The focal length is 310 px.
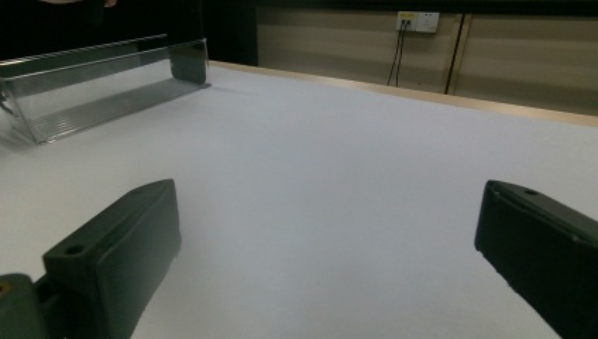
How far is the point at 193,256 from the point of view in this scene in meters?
0.20

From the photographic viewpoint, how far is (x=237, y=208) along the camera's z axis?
240 mm

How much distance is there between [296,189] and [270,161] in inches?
2.09

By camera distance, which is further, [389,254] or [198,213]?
[198,213]

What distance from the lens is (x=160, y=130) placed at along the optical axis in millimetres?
362

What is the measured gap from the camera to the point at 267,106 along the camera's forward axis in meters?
0.42

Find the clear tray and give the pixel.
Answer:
[106, 91]

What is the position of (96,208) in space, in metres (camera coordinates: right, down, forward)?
(-0.162, 0.031, 0.244)

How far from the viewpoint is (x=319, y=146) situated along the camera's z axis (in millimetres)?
321

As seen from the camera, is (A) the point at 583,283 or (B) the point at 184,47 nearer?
(A) the point at 583,283

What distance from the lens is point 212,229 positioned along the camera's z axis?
22.1 centimetres

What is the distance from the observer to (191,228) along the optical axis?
0.22 meters

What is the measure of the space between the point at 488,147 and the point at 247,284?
10.71 inches

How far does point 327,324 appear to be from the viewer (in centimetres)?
16.0

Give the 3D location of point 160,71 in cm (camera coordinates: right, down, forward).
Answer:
(-19.0, -13.7, 42.1)

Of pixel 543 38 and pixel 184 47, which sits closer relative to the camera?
pixel 184 47

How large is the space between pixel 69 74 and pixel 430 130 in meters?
0.41

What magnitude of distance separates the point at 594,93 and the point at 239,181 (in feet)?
5.18
